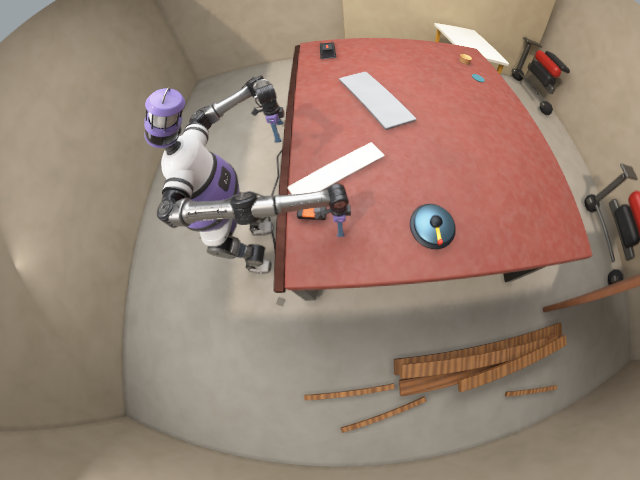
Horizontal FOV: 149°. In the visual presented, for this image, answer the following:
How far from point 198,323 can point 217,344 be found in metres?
0.255

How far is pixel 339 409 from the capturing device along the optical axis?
4.873 ft

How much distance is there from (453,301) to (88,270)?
3.138m

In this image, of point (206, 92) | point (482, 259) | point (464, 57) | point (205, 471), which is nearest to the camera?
point (482, 259)

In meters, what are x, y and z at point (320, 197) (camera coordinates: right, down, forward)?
(0.002, -0.141, 0.808)

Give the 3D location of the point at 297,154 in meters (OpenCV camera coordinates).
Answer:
(-0.119, -0.451, 1.245)

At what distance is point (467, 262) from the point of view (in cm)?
93.8

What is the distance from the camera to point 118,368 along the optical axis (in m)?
1.655

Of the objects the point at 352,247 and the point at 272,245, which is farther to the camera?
the point at 272,245

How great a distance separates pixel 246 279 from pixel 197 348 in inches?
29.44

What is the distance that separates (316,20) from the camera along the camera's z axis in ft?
8.189

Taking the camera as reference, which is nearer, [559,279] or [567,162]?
[559,279]

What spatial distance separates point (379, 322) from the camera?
1689 millimetres

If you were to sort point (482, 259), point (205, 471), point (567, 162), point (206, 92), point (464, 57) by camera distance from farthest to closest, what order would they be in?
point (206, 92)
point (567, 162)
point (464, 57)
point (205, 471)
point (482, 259)

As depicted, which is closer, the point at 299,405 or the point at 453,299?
the point at 299,405

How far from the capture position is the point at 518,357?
125.5 cm

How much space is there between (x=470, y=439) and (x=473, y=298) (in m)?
1.183

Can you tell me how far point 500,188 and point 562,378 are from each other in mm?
2010

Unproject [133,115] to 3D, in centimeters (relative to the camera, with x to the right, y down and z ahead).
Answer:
(-215.4, -143.8, 201.7)

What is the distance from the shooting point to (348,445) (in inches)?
53.74

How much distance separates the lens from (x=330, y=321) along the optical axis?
1735mm

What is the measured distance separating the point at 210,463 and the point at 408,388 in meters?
1.586

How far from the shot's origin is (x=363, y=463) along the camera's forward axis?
1.289m
